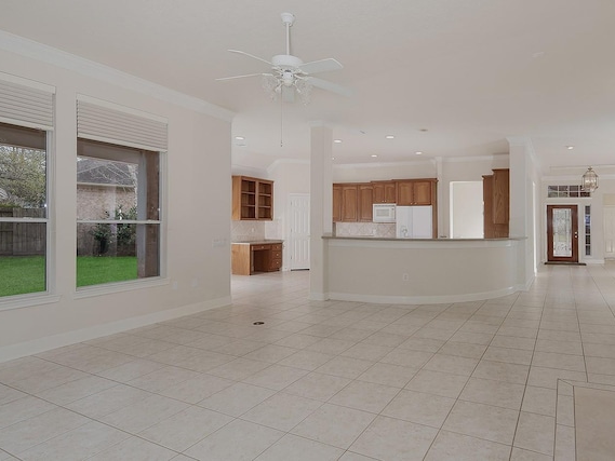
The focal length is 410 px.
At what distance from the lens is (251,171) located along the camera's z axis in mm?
10429

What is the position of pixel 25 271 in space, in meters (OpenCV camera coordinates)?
(-2.67, 0.39, 3.98)

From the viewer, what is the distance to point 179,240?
5448 mm

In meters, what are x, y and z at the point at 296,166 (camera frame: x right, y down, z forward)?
(-0.28, -1.67, 10.90)

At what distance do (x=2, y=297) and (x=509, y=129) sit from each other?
23.8 ft

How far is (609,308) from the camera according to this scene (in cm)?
593

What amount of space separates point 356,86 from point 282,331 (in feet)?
9.82

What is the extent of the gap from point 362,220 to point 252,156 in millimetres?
3240

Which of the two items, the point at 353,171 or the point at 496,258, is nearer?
the point at 496,258

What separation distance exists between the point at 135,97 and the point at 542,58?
4402mm

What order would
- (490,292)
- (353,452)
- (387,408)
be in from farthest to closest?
1. (490,292)
2. (387,408)
3. (353,452)

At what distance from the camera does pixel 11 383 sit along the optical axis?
3.17 metres

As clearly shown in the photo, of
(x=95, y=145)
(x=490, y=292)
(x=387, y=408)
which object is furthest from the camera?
(x=490, y=292)

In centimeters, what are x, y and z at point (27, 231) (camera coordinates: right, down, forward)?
(-265, 1, 398)

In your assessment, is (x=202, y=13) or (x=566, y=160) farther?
(x=566, y=160)

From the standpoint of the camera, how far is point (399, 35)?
11.8 feet

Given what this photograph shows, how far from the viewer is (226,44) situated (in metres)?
3.84

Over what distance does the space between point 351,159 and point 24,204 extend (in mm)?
7518

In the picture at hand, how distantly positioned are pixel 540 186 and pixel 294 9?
12.0m

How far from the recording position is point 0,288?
149 inches

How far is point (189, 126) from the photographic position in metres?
5.60

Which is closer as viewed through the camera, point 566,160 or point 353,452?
point 353,452

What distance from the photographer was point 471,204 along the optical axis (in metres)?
11.6
